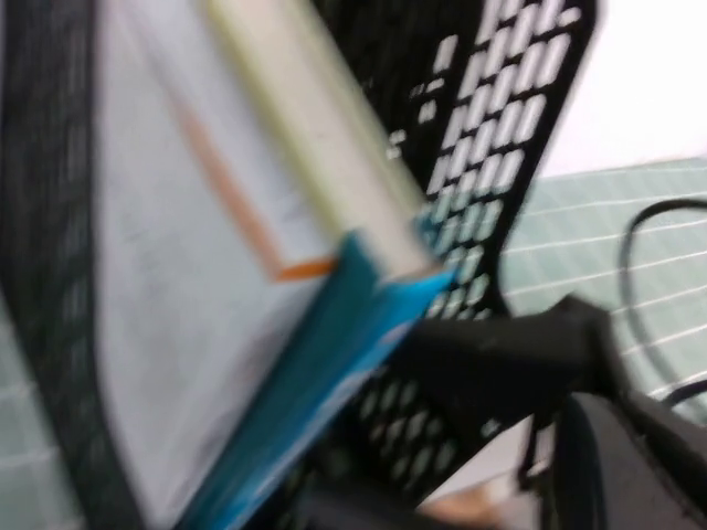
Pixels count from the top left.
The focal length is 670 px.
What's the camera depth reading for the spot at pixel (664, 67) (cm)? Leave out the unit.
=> 58.0
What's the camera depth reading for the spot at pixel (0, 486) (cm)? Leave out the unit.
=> 36.3
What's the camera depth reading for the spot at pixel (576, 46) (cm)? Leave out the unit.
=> 33.1
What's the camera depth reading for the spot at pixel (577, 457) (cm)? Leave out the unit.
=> 10.5
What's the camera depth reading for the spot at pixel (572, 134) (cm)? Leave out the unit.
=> 60.8
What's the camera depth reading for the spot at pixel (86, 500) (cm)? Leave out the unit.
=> 34.9
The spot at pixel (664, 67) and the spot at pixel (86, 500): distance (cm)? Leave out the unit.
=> 54.8
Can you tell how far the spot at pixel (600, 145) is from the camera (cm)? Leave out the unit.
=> 65.4
